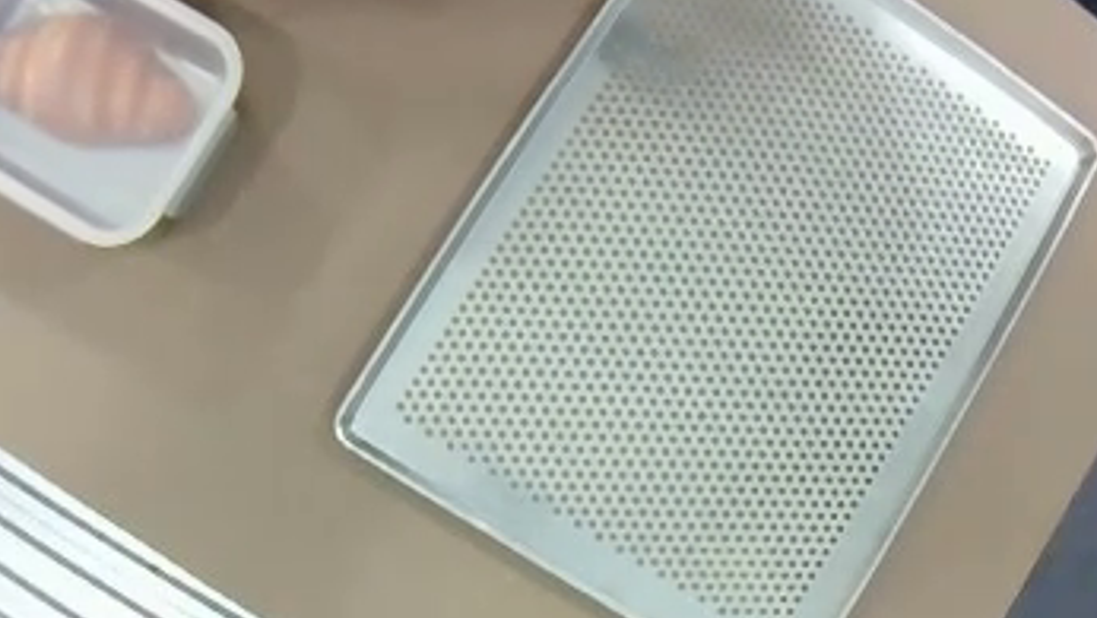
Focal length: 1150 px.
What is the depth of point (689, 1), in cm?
64.2
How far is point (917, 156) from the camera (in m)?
0.660
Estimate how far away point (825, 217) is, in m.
0.655
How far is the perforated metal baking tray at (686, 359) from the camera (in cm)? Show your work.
Physical span ≈ 30.6 cm
Edges: (508, 146), (955, 418)
Span in pixels = √((955 - 508)² + (418 - 146)²) = 523 px
Depth = focal length × physical span / span in pixels = 1150 × 30.6 / 523 = 67.3 cm
